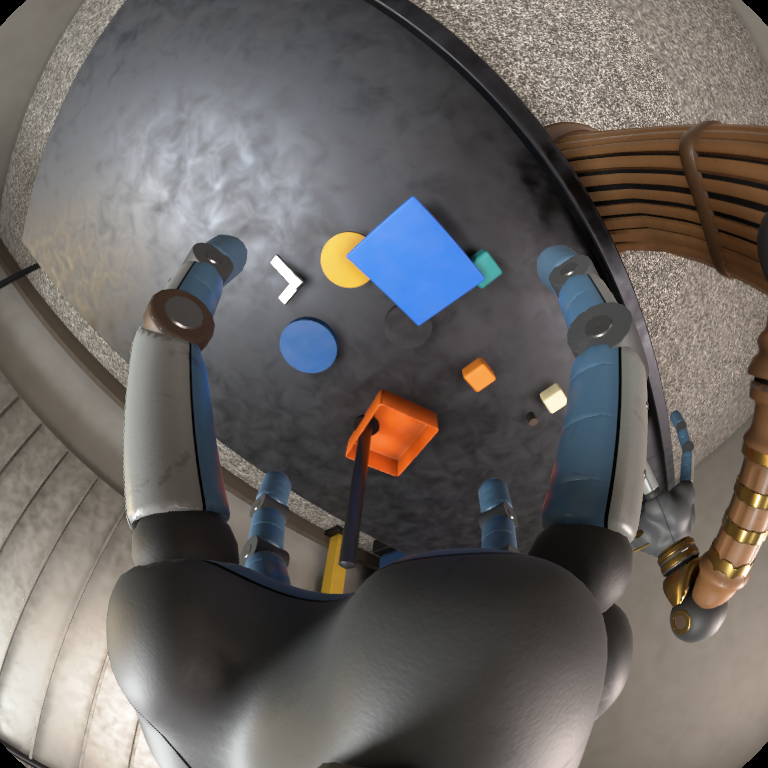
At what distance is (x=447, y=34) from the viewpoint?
0.256 metres

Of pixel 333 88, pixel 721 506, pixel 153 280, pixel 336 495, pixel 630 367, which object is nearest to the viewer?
pixel 630 367

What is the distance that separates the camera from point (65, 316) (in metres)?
1.493

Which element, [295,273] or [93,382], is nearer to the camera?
[295,273]

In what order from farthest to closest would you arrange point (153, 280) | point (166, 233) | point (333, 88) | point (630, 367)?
1. point (153, 280)
2. point (166, 233)
3. point (333, 88)
4. point (630, 367)

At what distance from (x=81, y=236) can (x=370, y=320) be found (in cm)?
77.1

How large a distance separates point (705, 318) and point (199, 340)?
248.7 centimetres

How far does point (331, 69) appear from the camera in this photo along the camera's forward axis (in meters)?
0.324

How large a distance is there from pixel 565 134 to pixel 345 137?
0.862m

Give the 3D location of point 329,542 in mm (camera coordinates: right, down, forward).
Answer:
(-483, 1404, 2537)

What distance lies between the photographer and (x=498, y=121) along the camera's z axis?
36.3cm

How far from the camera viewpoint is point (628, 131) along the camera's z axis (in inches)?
18.70

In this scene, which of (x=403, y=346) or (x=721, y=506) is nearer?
(x=403, y=346)

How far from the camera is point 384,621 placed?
0.026m

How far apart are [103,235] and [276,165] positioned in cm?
47.1

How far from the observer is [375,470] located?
32.00 inches

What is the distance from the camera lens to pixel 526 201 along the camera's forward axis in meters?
0.436

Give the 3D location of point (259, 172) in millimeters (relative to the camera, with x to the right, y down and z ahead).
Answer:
(-213, -362, 429)

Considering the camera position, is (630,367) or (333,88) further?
(333,88)

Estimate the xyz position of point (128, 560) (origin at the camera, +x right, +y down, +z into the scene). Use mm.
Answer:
(-1496, 1033, 1216)

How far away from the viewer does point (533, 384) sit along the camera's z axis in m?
0.639

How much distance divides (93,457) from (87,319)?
5.223 feet

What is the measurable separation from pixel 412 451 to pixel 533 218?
552mm
